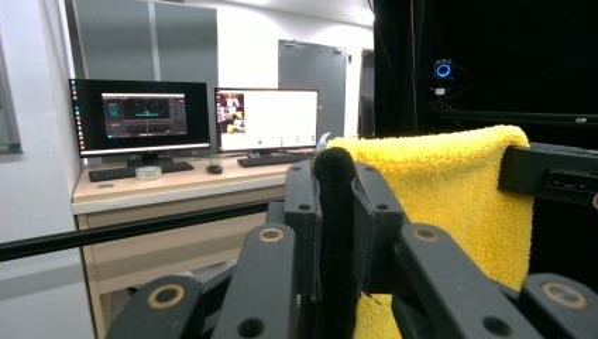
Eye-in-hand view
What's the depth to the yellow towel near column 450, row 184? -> Roughly 14.6 cm
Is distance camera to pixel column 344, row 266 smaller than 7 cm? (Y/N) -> N
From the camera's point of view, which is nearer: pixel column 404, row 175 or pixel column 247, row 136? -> Pixel column 404, row 175
